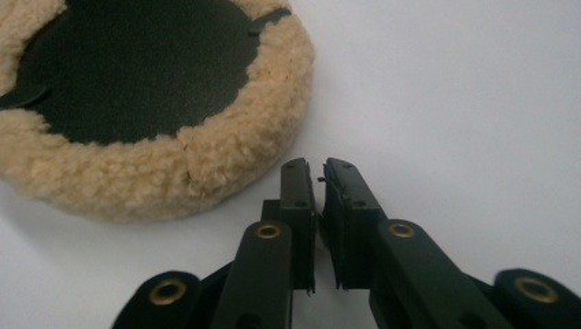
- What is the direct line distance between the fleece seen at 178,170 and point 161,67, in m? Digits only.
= 0.054
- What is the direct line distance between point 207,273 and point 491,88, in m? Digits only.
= 0.156
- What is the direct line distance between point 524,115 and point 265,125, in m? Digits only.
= 0.126
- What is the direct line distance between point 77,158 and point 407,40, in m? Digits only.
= 0.162
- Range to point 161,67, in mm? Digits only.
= 121
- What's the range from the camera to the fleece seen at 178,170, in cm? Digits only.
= 9.1
